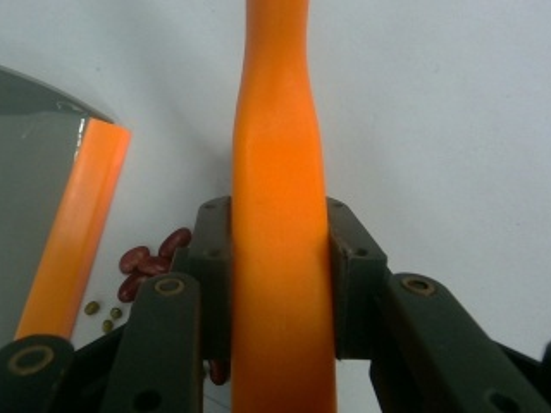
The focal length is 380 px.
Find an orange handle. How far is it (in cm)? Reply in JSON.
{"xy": [281, 283], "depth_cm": 8.1}
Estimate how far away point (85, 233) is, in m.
0.138
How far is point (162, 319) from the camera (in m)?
0.062
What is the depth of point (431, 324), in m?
0.060
